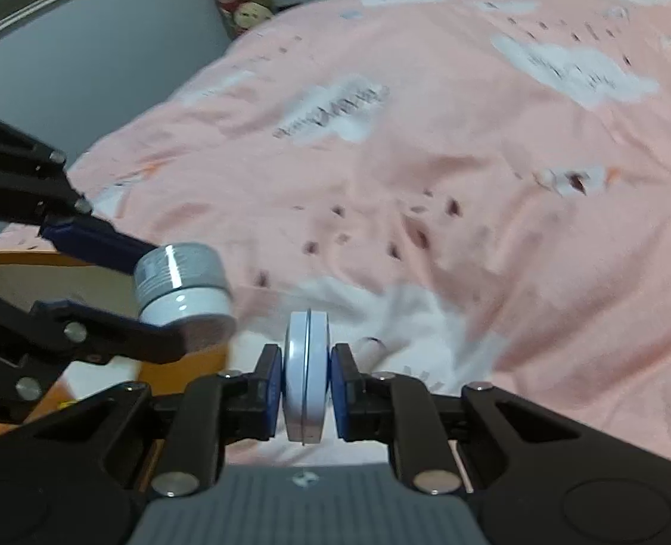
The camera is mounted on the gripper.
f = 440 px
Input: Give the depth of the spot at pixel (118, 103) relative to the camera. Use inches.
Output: 58.7 inches
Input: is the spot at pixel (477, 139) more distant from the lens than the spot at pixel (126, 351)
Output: yes
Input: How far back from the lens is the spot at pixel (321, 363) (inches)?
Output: 5.3 inches
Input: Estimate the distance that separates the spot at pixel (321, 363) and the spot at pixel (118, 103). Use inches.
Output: 67.7 inches
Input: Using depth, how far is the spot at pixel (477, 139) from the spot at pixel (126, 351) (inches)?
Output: 15.1 inches
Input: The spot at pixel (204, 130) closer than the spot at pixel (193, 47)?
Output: yes
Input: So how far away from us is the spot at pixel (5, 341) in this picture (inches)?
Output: 4.1 inches
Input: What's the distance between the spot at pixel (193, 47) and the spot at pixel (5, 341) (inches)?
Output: 79.2 inches
